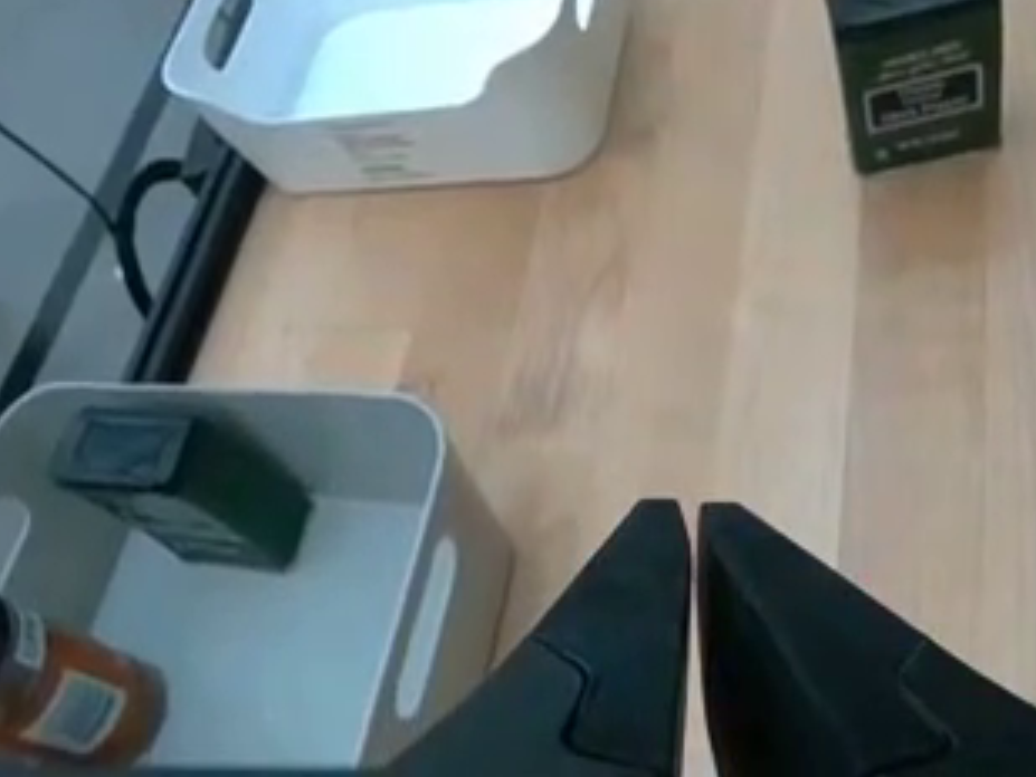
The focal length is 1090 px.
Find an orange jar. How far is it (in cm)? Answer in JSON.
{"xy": [8, 678], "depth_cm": 34.7}
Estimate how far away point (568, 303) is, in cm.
45.9
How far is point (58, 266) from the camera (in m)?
1.902
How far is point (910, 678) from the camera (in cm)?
6.9
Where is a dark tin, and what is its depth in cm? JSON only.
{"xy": [189, 477], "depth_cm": 37.1}
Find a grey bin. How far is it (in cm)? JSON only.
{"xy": [461, 554], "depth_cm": 35.7}
